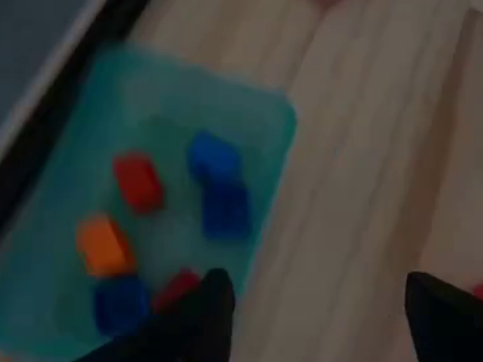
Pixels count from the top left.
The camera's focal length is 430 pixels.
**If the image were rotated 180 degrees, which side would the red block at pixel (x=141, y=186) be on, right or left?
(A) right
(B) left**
(A) right

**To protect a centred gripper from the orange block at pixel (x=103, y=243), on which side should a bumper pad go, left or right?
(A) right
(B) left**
(B) left

